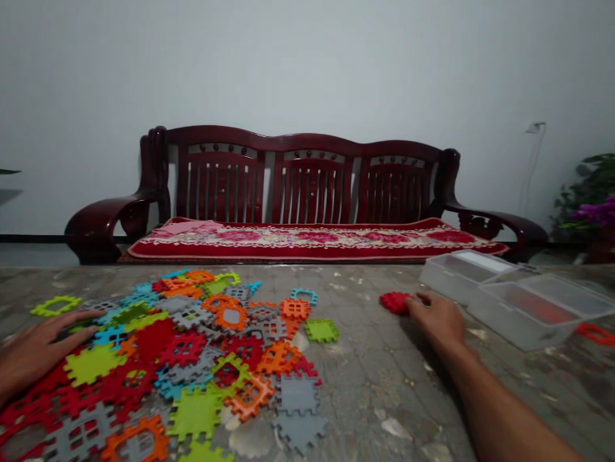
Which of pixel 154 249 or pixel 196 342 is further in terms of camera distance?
pixel 154 249

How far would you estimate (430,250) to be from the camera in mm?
1127

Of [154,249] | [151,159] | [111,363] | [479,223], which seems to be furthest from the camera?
[479,223]

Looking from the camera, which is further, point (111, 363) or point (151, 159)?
point (151, 159)

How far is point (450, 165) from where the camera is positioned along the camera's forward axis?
1.505 metres

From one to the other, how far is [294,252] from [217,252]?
29.1 centimetres

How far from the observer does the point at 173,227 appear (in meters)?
1.138

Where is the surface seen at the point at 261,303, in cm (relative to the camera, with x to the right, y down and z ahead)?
(-9.0, 18.0, 49.0)

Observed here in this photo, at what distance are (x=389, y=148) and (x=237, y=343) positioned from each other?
1.447m

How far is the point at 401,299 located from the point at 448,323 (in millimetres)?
112

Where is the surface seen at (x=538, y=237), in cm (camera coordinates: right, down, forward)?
(100.1, 3.3, 117.3)

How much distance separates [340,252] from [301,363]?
0.665 meters

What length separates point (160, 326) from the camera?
0.361 m

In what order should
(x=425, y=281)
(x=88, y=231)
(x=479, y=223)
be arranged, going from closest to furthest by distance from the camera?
(x=425, y=281)
(x=88, y=231)
(x=479, y=223)

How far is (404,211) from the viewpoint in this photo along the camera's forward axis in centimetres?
157.3

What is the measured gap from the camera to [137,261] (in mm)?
850

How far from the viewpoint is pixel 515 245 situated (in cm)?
116.2

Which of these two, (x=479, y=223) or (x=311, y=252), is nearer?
(x=311, y=252)

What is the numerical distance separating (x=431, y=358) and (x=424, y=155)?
58.14 inches

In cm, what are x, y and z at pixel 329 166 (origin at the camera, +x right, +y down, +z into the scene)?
(11.9, -48.5, 138.5)

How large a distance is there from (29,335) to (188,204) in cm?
107.1

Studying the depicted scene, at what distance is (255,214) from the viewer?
1.368m

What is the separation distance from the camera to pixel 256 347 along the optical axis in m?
0.383
